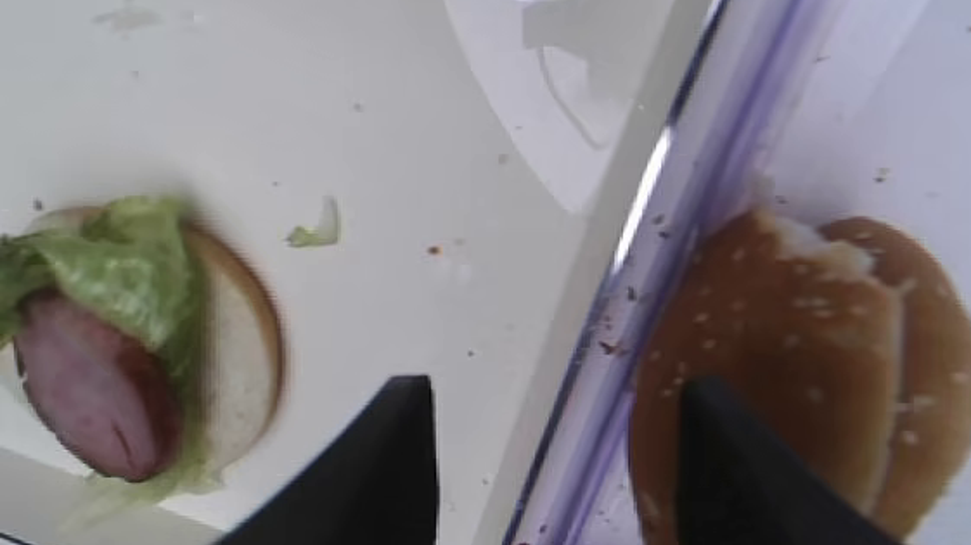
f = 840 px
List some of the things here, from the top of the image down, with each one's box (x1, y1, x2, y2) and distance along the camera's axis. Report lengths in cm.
1. small lettuce piece: [286, 196, 341, 247], 24.1 cm
2. shredded green lettuce: [0, 197, 216, 519], 21.7 cm
3. small lettuce piece: [17, 197, 203, 355], 21.7 cm
4. brown bread bun: [28, 208, 284, 474], 25.0 cm
5. small lettuce piece: [0, 237, 54, 348], 21.6 cm
6. brown sausage patty: [16, 291, 183, 483], 23.3 cm

